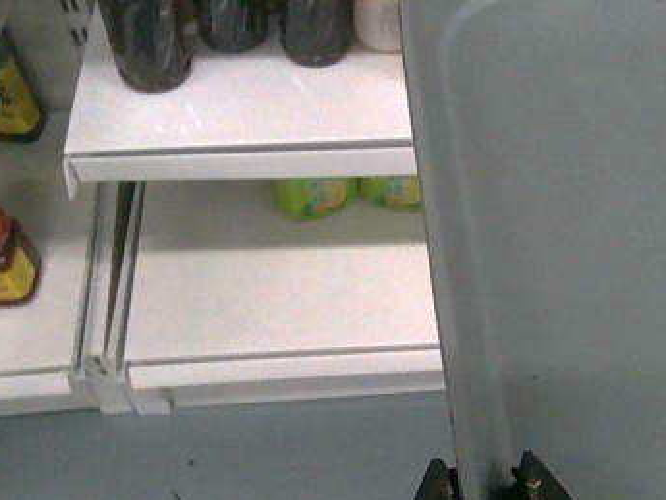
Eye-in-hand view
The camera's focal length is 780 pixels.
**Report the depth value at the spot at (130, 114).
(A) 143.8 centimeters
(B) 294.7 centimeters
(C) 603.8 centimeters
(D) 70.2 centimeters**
D

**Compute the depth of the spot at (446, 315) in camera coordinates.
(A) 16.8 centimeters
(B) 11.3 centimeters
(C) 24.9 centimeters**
B

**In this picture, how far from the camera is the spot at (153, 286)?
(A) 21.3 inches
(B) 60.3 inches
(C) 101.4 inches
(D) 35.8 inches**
D

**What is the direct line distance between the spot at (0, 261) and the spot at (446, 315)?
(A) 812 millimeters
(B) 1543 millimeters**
A

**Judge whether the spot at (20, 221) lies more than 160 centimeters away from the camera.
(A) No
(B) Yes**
A

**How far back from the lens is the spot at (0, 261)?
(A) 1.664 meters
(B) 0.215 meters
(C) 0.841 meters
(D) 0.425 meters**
C

